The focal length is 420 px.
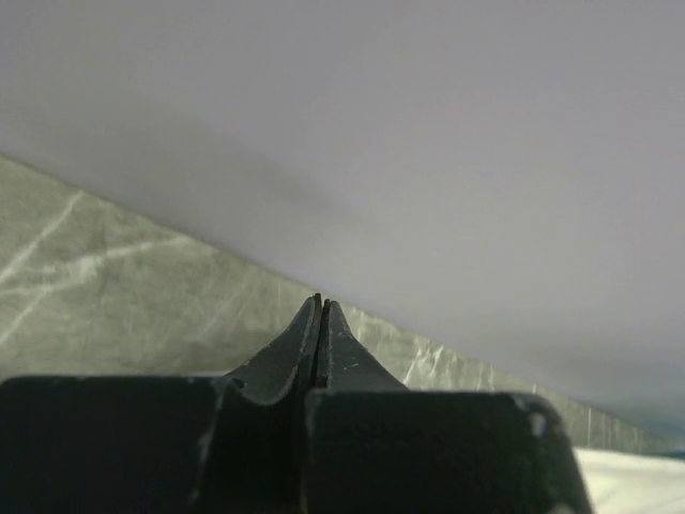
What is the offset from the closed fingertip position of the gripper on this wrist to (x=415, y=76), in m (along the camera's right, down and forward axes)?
(0.034, -0.087, 0.008)

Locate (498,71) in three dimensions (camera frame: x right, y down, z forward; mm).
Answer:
(57, -68, 150)

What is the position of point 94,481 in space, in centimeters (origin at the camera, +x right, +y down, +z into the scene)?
(-1.7, 1.6, 2.9)

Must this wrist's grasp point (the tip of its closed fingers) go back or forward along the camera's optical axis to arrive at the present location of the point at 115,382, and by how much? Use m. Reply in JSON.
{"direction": "back", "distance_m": 0.115}

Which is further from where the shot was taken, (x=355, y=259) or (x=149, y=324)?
(x=355, y=259)

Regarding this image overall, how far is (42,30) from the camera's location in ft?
0.537

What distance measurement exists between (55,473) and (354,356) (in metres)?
0.068

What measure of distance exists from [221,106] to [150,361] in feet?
0.502

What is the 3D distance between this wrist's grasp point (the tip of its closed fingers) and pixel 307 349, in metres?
0.053

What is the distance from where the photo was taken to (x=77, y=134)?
21.5cm

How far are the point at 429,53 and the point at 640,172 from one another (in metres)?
0.113

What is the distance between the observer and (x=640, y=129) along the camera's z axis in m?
0.163

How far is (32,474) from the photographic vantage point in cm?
2.9

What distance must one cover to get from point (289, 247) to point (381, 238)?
6.7 cm

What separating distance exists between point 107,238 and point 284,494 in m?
0.228

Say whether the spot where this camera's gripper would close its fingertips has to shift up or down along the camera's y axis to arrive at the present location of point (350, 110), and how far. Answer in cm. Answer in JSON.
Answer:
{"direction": "up", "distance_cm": 8.1}

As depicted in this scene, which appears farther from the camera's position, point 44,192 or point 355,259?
point 355,259

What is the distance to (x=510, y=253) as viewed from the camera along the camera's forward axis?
0.850ft

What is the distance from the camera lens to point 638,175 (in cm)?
18.5

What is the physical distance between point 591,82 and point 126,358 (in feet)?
0.853

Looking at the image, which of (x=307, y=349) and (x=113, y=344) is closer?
(x=307, y=349)

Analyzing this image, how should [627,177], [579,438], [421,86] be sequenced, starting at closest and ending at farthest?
[421,86] → [627,177] → [579,438]

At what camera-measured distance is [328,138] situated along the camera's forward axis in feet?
0.636

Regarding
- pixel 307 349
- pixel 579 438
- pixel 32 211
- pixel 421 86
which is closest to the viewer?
pixel 307 349

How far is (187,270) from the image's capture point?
0.899 ft

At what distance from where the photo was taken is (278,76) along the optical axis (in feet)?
0.547

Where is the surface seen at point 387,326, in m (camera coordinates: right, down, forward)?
(0.042, 0.060, 0.377)
